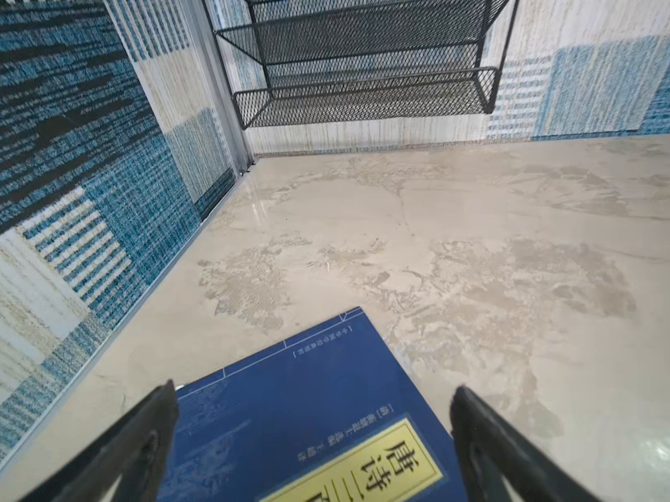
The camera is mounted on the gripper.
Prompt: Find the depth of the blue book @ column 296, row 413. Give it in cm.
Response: Its depth is about 17.9cm.

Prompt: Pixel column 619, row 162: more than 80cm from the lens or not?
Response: No.

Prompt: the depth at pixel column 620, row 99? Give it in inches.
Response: Approximately 16.7in.

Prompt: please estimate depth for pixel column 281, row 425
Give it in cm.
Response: Pixel column 281, row 425 sits about 17.5cm away.

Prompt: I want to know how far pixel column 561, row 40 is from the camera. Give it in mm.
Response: 396mm or so.

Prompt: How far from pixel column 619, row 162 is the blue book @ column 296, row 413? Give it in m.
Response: They're about 0.457m apart.

